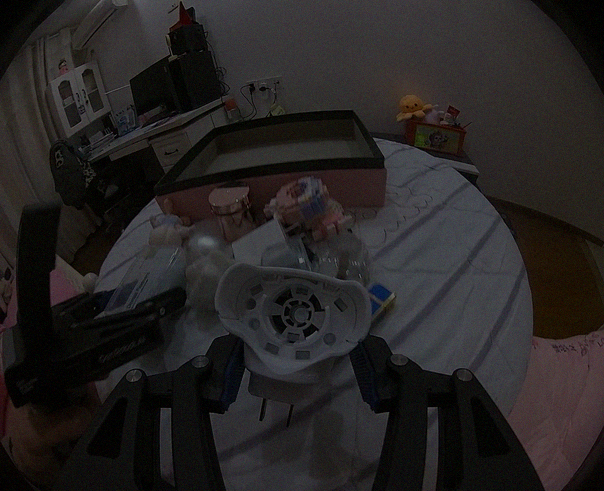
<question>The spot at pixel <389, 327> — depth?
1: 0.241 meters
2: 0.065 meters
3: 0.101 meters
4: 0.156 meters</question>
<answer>4</answer>
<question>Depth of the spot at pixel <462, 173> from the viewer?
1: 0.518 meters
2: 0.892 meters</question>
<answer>2</answer>
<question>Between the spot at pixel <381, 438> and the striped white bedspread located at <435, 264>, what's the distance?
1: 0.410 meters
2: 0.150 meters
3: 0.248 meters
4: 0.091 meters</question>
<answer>2</answer>
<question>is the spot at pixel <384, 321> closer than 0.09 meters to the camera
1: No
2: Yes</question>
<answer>1</answer>
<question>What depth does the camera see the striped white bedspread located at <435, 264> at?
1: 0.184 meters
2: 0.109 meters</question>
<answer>1</answer>
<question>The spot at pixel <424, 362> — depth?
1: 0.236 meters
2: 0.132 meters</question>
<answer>2</answer>
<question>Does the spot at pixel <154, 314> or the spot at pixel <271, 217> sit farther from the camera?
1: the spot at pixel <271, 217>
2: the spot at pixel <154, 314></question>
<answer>1</answer>
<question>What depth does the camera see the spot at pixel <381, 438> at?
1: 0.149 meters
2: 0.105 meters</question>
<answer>2</answer>
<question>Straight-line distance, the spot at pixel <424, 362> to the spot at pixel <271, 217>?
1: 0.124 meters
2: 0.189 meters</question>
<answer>2</answer>
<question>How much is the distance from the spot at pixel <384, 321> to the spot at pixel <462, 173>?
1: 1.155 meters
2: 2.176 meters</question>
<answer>1</answer>
